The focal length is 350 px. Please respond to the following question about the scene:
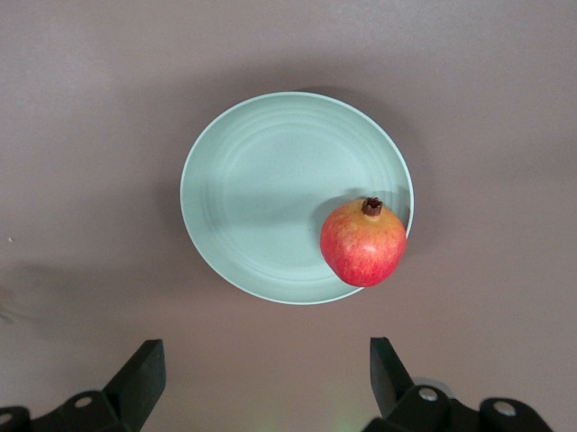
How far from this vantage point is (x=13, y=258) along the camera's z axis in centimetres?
43.8

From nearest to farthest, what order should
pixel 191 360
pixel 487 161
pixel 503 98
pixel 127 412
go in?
pixel 127 412 < pixel 503 98 < pixel 487 161 < pixel 191 360

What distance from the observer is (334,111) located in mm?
302

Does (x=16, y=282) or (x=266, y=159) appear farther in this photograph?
(x=16, y=282)

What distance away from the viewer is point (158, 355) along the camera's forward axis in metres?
0.142

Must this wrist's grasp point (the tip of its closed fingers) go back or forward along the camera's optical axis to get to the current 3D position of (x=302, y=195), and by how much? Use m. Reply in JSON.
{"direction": "forward", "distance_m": 0.188}

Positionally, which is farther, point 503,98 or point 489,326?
point 489,326

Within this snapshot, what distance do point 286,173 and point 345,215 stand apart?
0.254ft

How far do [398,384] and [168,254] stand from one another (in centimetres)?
34.5

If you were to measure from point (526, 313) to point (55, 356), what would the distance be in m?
0.638

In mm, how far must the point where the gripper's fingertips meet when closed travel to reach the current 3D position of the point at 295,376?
353

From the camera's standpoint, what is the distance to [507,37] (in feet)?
0.900

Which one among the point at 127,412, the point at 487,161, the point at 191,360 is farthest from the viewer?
the point at 191,360

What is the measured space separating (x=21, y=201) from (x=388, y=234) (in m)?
0.407

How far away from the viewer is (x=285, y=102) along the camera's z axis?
0.993 ft

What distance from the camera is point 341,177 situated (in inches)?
13.34

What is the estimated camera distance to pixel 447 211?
346 mm

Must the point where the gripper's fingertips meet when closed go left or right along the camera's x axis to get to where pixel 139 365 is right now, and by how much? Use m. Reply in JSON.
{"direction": "left", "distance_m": 0.044}

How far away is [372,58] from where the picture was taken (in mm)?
292

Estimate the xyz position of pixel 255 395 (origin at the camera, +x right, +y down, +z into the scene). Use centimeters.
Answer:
(-5.1, 26.0, 50.5)

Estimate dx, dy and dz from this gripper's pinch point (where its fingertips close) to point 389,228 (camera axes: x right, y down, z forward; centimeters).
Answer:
(9.5, -5.1, 13.1)

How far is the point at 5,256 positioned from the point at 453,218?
535 millimetres

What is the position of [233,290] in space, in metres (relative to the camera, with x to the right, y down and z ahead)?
(-0.069, 0.088, 0.421)

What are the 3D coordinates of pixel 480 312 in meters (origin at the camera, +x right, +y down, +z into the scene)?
(0.218, 0.109, 0.396)

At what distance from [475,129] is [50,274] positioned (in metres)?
0.515

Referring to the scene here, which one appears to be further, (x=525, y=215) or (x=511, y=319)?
(x=511, y=319)

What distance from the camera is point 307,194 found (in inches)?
13.82
